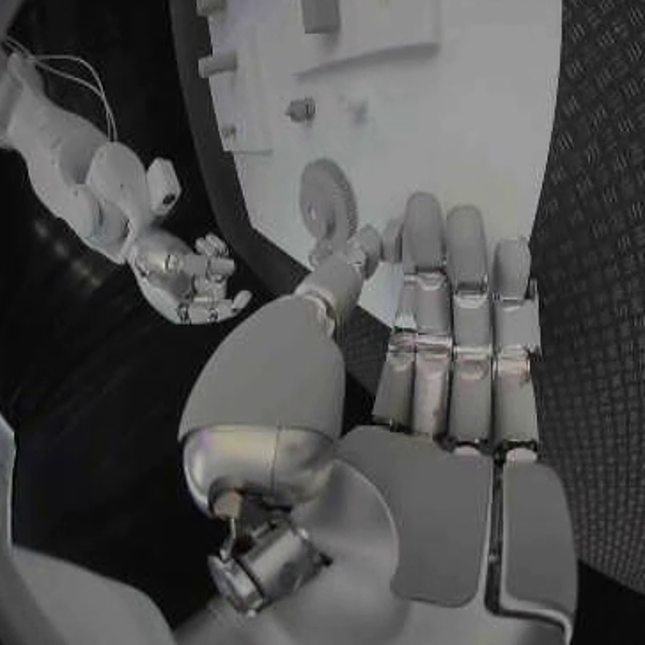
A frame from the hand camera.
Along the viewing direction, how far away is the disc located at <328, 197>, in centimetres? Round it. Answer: Estimated at 17 centimetres.
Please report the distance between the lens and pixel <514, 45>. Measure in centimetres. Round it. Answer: Its depth is about 5 centimetres.
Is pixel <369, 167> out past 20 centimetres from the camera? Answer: no
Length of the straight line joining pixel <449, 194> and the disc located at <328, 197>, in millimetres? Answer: Around 88 millimetres, point to point.
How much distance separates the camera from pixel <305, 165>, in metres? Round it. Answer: The depth is 0.20 metres.
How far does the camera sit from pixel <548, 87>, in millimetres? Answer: 44 millimetres from the camera.
